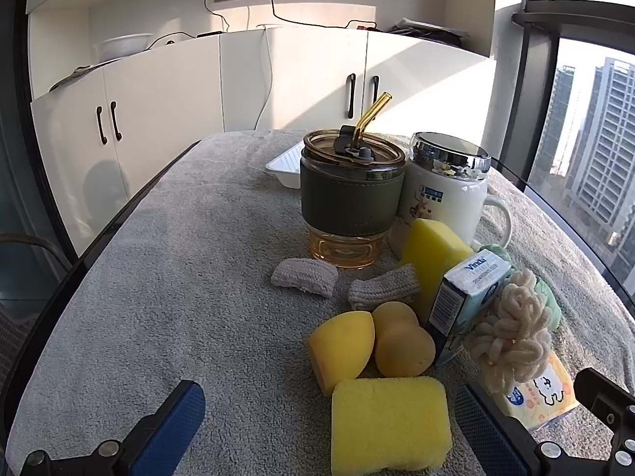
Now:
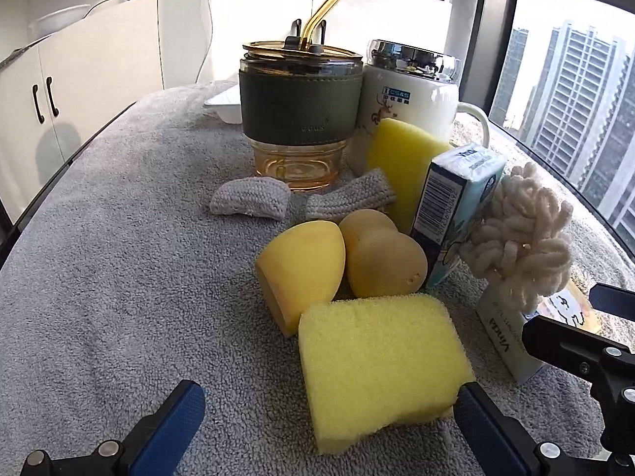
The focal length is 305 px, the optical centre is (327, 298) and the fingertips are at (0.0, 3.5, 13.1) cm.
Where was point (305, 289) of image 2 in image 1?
[340, 369]
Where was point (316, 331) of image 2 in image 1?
[343, 398]
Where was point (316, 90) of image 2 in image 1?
[363, 194]
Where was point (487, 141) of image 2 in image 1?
[509, 228]
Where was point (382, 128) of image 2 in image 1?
[415, 229]
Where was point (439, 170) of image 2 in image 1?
[448, 283]
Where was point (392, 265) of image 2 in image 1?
[407, 352]
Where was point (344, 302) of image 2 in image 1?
[366, 380]
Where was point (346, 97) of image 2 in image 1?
[388, 197]
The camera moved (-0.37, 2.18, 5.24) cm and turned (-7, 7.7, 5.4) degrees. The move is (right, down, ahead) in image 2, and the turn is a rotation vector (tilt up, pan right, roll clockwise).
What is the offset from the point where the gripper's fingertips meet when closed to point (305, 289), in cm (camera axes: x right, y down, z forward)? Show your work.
In image 1: (340, 369)
Lens distortion: small
Without the rotation = (340, 369) rotated by (7, -7.7, -5.4) degrees = (304, 331)
Parallax in y = 331 - 289 = 42 px
Pixels from centre = 331 - 298 = 33 px
Depth = (focal length * move down - pixels from centre * move ahead) / parallax = (305 * 2.18 - 33 * 5.24) / 42 = (664.9 - 172.92) / 42 = 491.98 / 42 = 11.7 cm
Right of the camera = (x - centre x) * depth / focal length = (305 - 327) * 11.7 / 305 = -0.8 cm
Down from the camera = (y - centre y) * depth / focal length = (289 - 298) * 11.7 / 305 = -0.3 cm
Offset = (right, down, depth) - fingertips = (-0.8, -0.3, 11.7) - (0.0, 3.5, 13.1) = (-0.8, -3.8, -1.4) cm
Is that point where the fingertips would close? no
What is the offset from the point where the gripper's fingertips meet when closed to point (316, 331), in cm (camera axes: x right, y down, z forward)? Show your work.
In image 1: (343, 398)
Lens distortion: too large to triangulate
Depth ~ 11.5 cm
Right of the camera = (x - centre x) * depth / focal length = (316 - 327) * 11.5 / 305 = -0.4 cm
Down from the camera = (y - centre y) * depth / focal length = (331 - 298) * 11.5 / 305 = 1.2 cm
Offset = (right, down, depth) - fingertips = (-0.4, 1.2, 11.5) - (0.0, 3.5, 13.1) = (-0.4, -2.3, -1.6) cm
Is that point where the fingertips would close? no
